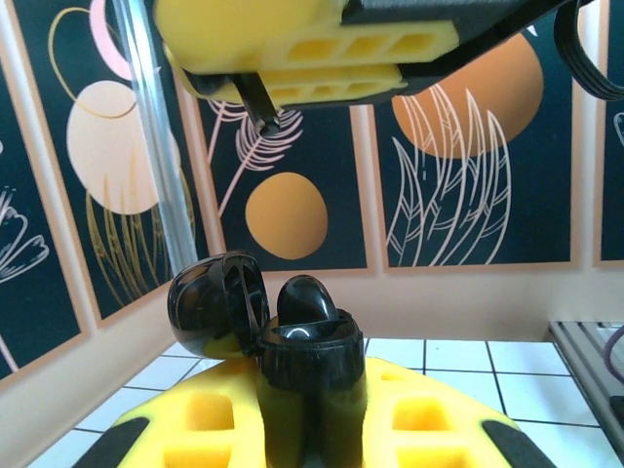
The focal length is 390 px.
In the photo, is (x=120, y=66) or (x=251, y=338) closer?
(x=251, y=338)

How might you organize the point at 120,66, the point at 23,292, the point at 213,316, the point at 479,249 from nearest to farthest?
the point at 213,316 → the point at 23,292 → the point at 479,249 → the point at 120,66

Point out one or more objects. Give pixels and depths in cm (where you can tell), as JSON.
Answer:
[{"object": "open glossy black charging case", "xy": [310, 361], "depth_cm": 6.6}, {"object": "glossy black rounded earbud", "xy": [306, 297]}, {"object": "thin black stem", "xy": [265, 107], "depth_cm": 8.3}]

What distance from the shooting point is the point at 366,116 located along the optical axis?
68.9cm

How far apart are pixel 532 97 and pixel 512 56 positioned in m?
0.072

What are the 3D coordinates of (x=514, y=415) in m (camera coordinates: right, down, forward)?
(0.255, 0.224, 0.476)

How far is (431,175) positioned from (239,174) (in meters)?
0.378

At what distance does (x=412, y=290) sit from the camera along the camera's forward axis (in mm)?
745

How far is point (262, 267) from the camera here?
2.730ft

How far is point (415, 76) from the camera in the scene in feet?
0.365

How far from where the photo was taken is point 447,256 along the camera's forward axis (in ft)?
2.330

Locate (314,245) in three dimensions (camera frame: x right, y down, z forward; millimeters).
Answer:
(9, 18, 784)

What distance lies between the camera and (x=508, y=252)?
2.217 ft

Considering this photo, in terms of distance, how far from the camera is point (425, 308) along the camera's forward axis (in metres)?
0.745

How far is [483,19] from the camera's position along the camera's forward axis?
0.079 metres

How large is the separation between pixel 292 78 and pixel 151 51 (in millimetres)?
810

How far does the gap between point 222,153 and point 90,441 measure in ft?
1.771

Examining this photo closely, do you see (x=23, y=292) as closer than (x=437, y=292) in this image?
Yes
